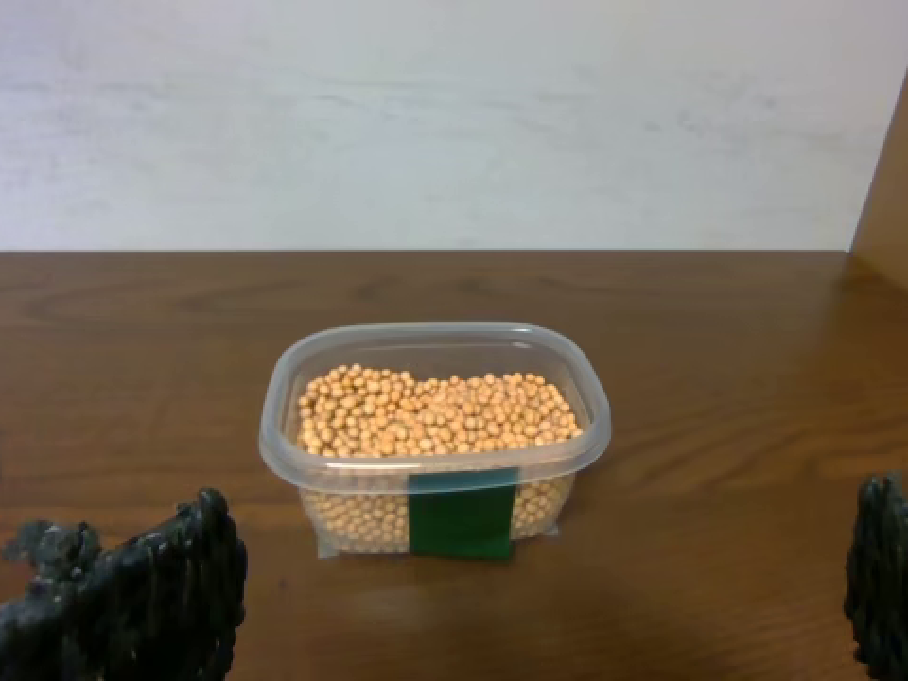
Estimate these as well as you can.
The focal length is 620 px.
The range from the camera to the green label is 27 centimeters.
The green label lies to the gripper's left.
